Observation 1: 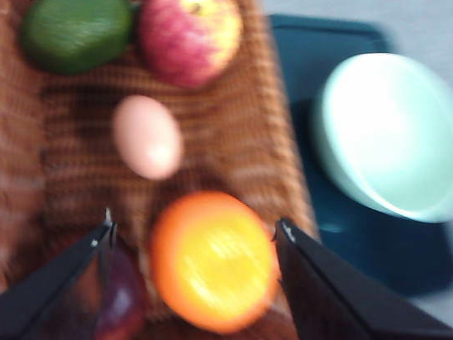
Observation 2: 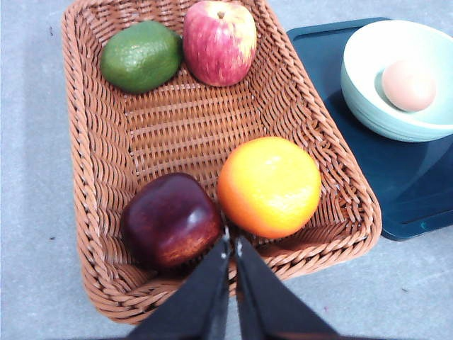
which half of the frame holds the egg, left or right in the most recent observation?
Right.
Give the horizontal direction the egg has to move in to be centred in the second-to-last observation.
Right.
